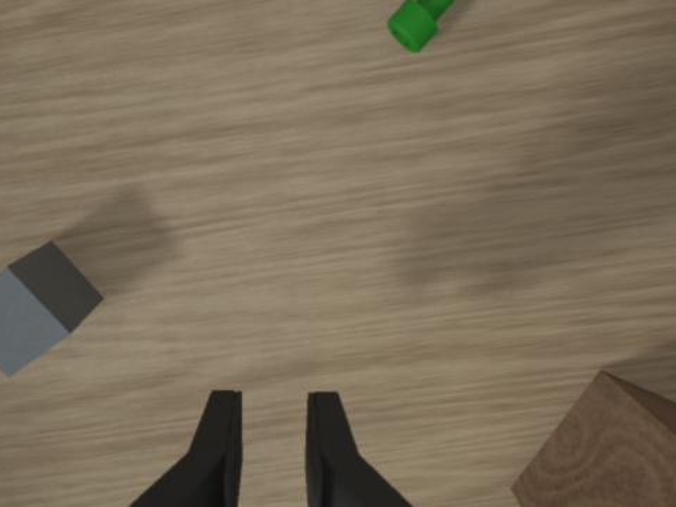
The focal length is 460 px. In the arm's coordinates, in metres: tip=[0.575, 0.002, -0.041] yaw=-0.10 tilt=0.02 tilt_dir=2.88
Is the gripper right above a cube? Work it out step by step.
Cube: pixel (26, 309)
Spot straight below the gripper: (278, 344)
Error right in the picture ~ -0.074 m
Error up in the picture ~ 0.024 m
Picture right, in the arm's axes = (cos(yaw), sin(yaw)) = (cos(-0.10), sin(-0.10)) = (0.995, -0.100)
Picture up, in the arm's axes = (-sin(yaw), cos(yaw)) = (0.100, 0.995)
Move = error right * picture right + error up * picture up = -0.074 * (0.995, -0.100) + 0.024 * (0.100, 0.995) = (-0.071, 0.031) m
Target = tip + move = (0.575, 0.002) + (-0.071, 0.031) = (0.504, 0.033) m
Distance to move = sqrt((-0.071)**2 + 0.031**2) = 0.077 m
Lined up (within 0.02 m)? 0.077 >= 0.02, so no
